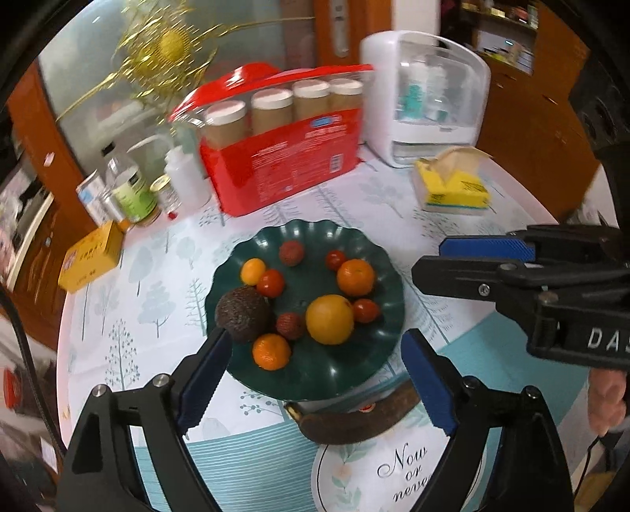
Which of the two, the surface at column 327, row 133 or the surface at column 430, row 394, is further from the camera? The surface at column 327, row 133, I'd say.
How far back from the lens is the surface at column 284, row 76? (Unit: cm) It's roughly 26.0 centimeters from the lens.
Which of the surface at column 282, row 353 and the surface at column 382, row 259 is at the front, depth-wise? Should be the surface at column 282, row 353.
Tell me the distance from the viewpoint to the surface at column 132, row 249. (Unit: cm) It's 38.6 centimeters away.
Estimate the distance from the camera to the surface at column 292, row 403. (Unit: cm) 22.5 centimeters.
how far apart the surface at column 282, row 353 and the surface at column 327, row 133
(Unit: cm) Just about 32.4 centimeters.
